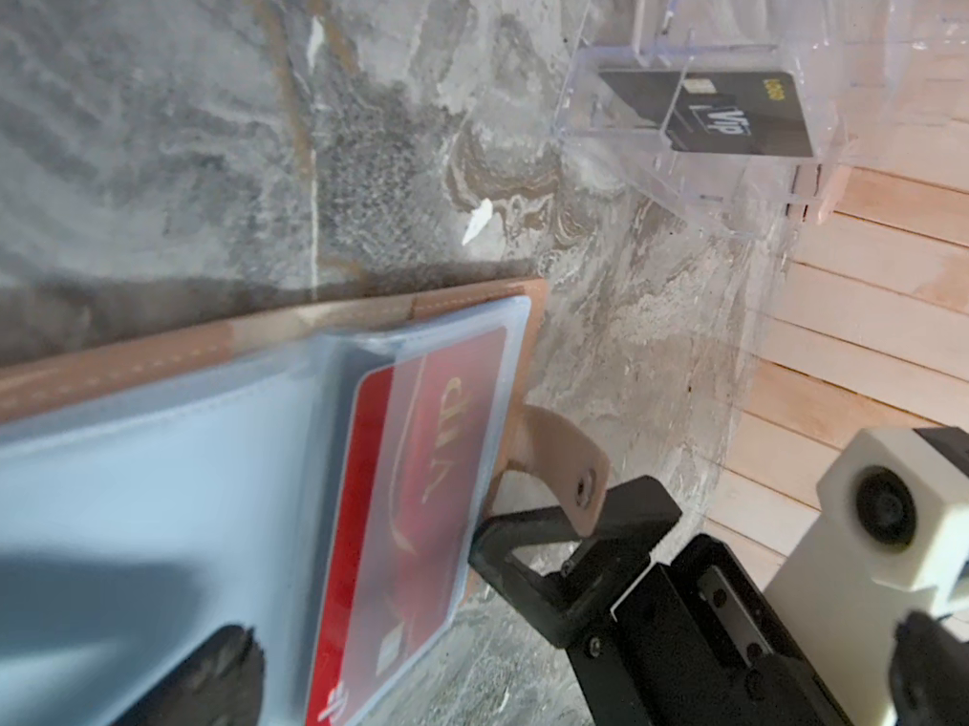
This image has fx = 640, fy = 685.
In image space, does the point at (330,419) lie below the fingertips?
no
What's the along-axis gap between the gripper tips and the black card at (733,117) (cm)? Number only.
13.9
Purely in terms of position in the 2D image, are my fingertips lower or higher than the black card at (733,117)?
lower
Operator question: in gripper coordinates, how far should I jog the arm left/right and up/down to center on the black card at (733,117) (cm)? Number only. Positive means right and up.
(5.0, 4.0)
